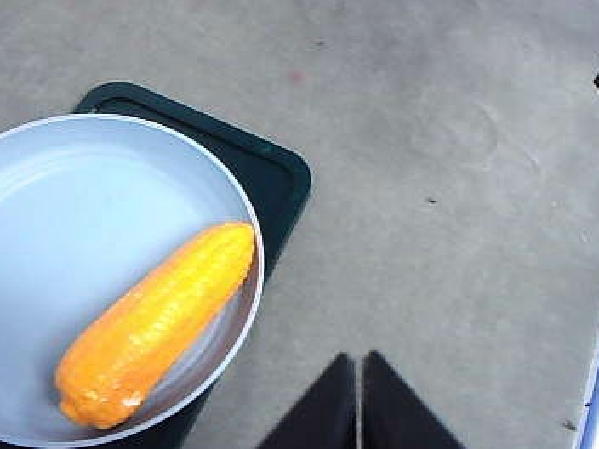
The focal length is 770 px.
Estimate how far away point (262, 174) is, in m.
0.515
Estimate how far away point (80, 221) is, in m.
0.478
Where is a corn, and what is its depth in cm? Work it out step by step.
Location: (130, 347)
Opposite edges: (69, 417), (236, 222)
Apparent size = √((236 − 69)² + (417 − 222)²) = 257 px
Physical size ≈ 13.6 cm
Distance = focal length × physical size ÷ apparent size = 770 × 13.6 ÷ 257 = 40.7 cm
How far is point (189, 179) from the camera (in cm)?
48.7
